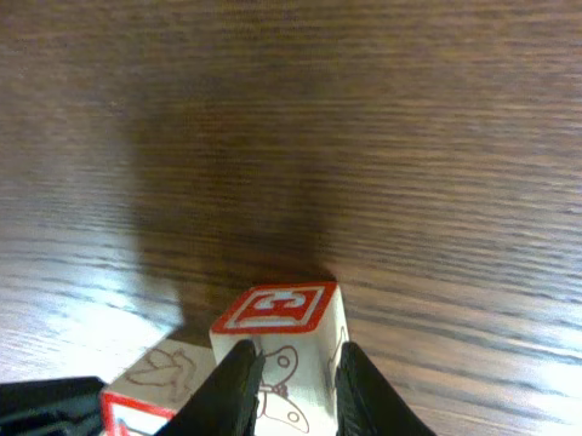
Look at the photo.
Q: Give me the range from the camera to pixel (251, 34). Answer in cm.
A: It's roughly 10.8 cm from the lens.
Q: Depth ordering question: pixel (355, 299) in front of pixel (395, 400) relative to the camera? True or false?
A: false
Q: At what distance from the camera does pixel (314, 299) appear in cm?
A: The depth is 11.0 cm.
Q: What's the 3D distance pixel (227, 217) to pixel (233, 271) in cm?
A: That's roughly 1.9 cm.
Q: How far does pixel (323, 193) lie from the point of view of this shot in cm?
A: 11.3 cm from the camera.
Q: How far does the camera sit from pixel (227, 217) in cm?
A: Around 12.5 cm.
